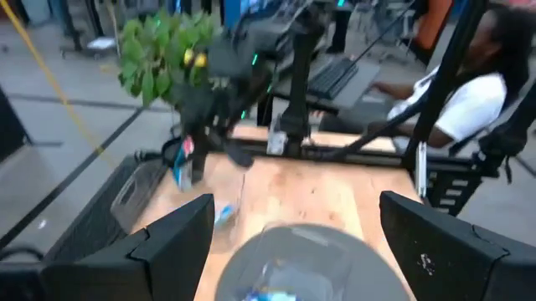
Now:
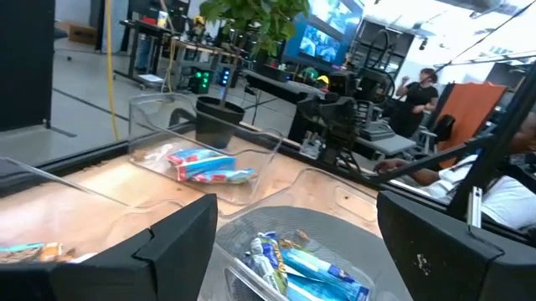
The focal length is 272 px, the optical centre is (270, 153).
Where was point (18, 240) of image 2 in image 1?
out of view
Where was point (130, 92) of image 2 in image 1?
[86, 67]
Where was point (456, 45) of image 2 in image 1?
out of view
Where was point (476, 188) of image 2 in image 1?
[420, 144]
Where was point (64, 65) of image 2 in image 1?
[4, 60]
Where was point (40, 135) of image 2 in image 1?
[30, 156]
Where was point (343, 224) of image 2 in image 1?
[310, 230]
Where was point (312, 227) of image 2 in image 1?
[285, 247]
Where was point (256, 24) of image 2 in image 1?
hidden
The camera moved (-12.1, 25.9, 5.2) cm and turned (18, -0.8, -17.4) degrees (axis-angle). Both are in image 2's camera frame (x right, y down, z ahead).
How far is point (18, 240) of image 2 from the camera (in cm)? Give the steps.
Match in image 1: out of view, so can't triangulate
Depth ≈ 26.1 cm
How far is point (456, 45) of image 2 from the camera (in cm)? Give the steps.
Match in image 1: out of view, so can't triangulate
Depth ≈ 465.8 cm
